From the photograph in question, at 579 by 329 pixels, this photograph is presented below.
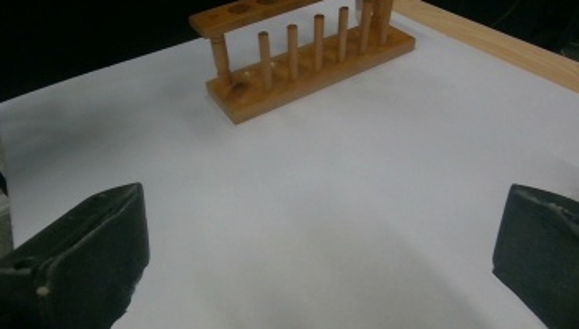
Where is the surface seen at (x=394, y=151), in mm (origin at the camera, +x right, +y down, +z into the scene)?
(91, -11, 311)

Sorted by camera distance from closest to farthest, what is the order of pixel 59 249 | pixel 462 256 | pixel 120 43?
pixel 59 249 < pixel 462 256 < pixel 120 43

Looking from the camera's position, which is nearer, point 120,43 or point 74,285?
point 74,285

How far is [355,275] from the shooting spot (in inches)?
9.10

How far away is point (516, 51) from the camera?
45.4 cm

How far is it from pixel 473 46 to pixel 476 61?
0.08 meters

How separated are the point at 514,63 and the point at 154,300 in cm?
46.7

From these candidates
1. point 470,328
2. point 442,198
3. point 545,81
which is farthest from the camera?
point 545,81

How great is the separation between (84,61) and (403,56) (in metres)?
0.51

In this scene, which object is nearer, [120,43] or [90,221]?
[90,221]

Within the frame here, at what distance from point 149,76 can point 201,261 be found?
10.51 inches

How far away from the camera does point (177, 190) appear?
29.1cm

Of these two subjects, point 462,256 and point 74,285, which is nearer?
point 74,285

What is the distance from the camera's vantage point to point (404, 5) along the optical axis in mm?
568

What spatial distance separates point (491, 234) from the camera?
0.814ft

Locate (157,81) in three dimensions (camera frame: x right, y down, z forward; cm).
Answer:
(-15.2, -9.6, 41.1)

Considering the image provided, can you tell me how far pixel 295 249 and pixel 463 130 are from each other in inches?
7.71

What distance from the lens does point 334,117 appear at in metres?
0.35

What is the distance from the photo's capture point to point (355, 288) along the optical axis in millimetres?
225

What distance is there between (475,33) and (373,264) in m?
0.41

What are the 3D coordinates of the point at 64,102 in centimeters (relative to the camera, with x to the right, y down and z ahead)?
(-24.8, -6.8, 38.8)

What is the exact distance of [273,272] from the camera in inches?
9.27

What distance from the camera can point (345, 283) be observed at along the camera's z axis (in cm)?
22.8
